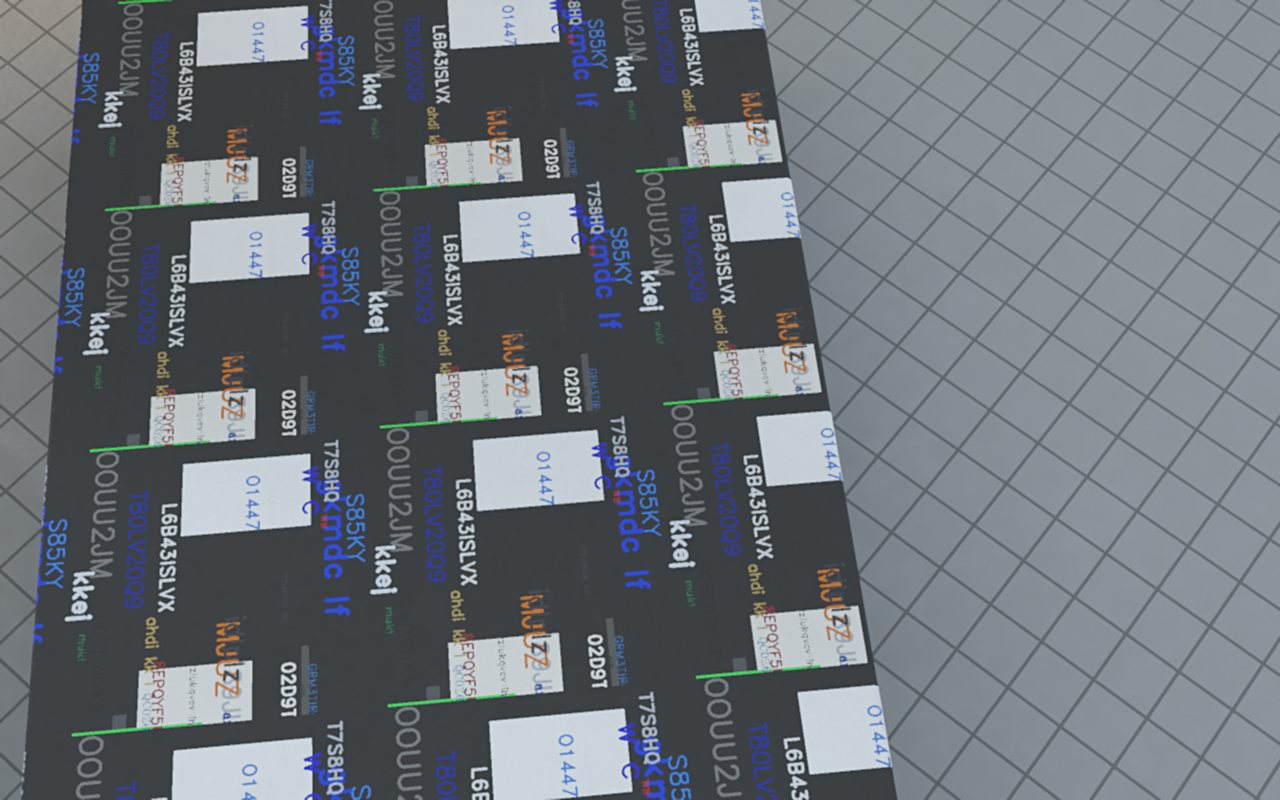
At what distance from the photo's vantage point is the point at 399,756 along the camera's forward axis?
0.920ft

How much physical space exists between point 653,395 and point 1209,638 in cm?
14.6

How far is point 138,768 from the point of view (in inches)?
10.98

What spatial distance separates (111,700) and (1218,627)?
24.1 cm

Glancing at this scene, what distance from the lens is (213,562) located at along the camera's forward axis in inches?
11.67

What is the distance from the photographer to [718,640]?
291 mm

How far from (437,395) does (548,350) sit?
0.024m

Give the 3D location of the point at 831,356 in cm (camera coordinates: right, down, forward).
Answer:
(4.8, -1.1, 39.0)

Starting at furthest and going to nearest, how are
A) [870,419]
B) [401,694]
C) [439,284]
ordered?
[870,419] → [439,284] → [401,694]

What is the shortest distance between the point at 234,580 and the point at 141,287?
0.069 m

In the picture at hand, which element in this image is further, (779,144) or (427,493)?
(779,144)

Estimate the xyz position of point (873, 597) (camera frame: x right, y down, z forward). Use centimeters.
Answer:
(5.4, 4.6, 36.2)

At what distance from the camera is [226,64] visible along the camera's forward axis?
1.147 feet

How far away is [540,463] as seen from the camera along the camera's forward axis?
30.7 cm

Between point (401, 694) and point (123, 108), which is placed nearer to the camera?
point (401, 694)

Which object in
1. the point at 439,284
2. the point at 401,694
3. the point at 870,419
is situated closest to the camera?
the point at 401,694

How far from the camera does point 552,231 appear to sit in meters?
0.331

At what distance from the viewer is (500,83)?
348 millimetres

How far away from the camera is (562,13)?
35.8cm

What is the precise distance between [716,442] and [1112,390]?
128 mm

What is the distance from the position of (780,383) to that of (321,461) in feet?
0.303

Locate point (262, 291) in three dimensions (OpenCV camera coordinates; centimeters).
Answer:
(-7.8, -2.2, 32.3)

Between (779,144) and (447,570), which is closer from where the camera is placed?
(447,570)
